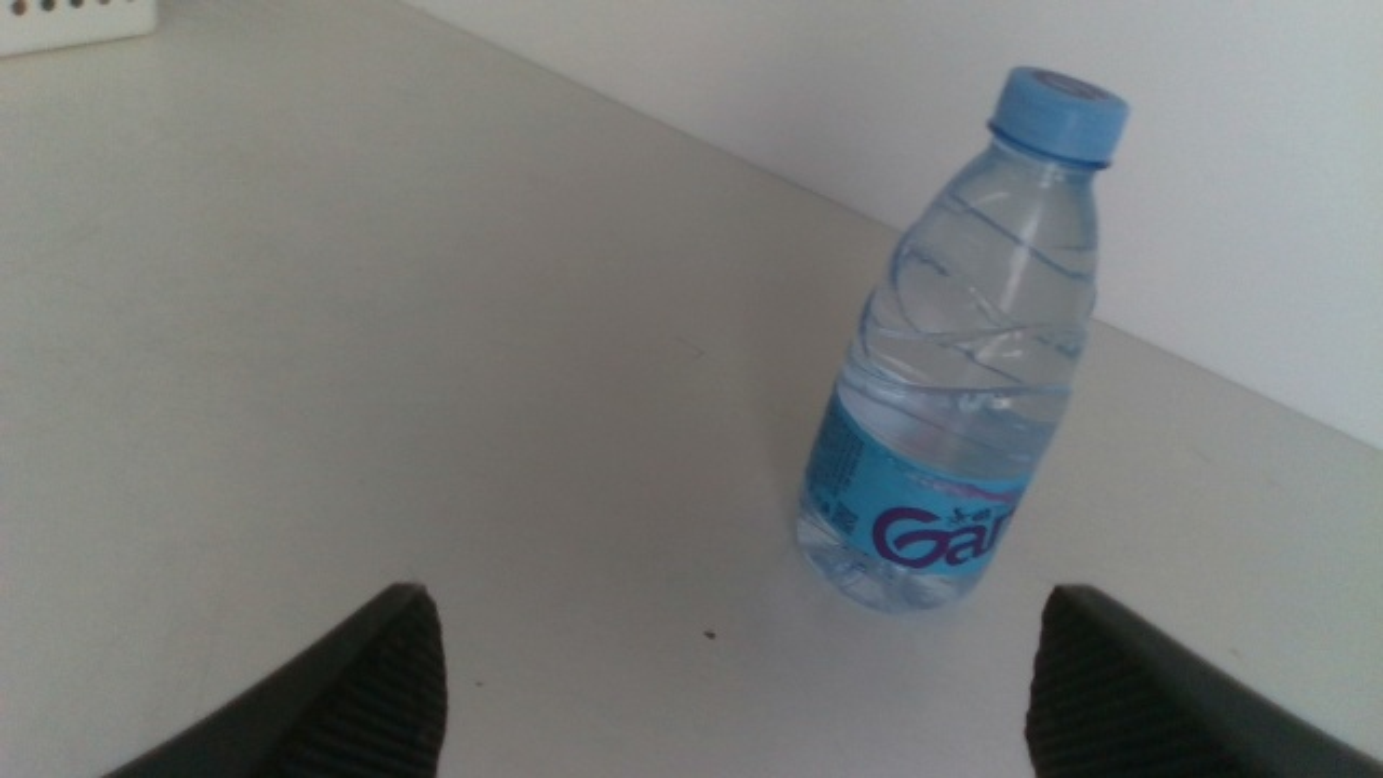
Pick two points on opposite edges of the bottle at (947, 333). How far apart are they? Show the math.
True size ≈ 6.1 cm
Edges: (867, 302), (1071, 381)
Apparent size = √((1071 − 867)² + (381 − 302)²) = 219 px
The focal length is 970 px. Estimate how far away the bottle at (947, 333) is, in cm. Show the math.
Depth = focal length × true size ÷ apparent size = 970 × 6.1 ÷ 219 = 27.0 cm
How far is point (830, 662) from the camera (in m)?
0.29
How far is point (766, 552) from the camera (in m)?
0.33
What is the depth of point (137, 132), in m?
0.49
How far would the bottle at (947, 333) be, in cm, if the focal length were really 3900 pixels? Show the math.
Depth = focal length × true size ÷ apparent size = 3900 × 6.1 ÷ 219 = 108.6 cm
